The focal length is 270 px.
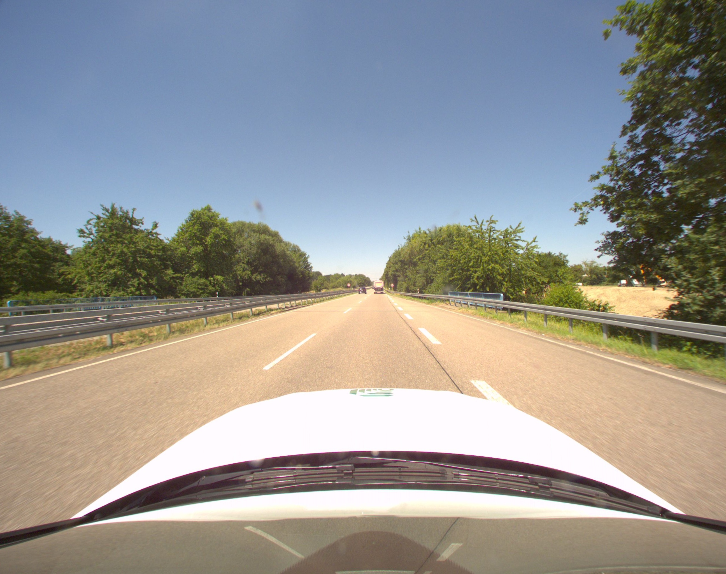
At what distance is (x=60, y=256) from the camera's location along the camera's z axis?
1903 inches

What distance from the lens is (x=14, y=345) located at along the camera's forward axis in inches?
205

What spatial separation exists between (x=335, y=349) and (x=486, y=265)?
20151 millimetres

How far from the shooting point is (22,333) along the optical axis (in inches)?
211

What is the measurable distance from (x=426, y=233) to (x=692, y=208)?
1253 inches

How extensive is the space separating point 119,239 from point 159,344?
3219cm

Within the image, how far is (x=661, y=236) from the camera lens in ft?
25.2

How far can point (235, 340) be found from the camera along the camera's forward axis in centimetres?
827

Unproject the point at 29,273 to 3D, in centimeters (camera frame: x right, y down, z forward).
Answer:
(-4404, -159, 3532)

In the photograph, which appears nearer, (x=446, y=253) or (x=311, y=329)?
(x=311, y=329)

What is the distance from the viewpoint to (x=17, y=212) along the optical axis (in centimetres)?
3542

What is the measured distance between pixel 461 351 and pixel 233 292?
48.9 metres

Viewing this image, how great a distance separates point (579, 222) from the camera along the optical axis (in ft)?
34.6

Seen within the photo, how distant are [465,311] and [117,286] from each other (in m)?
34.6

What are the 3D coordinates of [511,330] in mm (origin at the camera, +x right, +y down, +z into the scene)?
(5248, 1621, 9964)

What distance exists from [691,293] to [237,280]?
2015 inches

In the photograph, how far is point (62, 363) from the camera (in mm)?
5703

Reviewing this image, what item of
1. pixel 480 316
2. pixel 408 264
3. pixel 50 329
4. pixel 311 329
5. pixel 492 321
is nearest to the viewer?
pixel 50 329

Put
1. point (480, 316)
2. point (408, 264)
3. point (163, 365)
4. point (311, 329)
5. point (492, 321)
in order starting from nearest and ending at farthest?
point (163, 365) < point (311, 329) < point (492, 321) < point (480, 316) < point (408, 264)

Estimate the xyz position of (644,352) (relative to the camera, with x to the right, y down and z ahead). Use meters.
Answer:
(6.26, 1.49, 6.16)

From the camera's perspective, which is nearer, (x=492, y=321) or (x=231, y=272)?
(x=492, y=321)

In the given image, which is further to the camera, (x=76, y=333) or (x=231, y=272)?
(x=231, y=272)

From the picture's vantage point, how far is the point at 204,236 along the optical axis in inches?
1459
